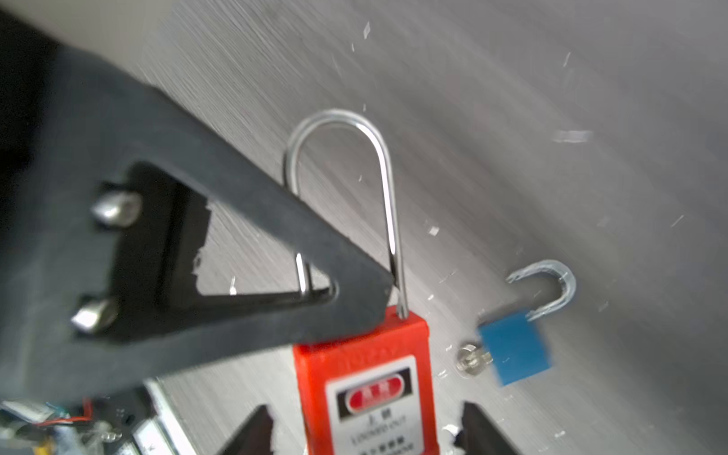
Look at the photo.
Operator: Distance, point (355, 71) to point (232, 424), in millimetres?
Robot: 298 mm
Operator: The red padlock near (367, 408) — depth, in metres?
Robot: 0.08 m
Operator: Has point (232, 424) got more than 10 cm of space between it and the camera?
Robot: Yes
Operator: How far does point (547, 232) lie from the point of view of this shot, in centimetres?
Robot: 21 cm
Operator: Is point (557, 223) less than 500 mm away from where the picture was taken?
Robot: Yes
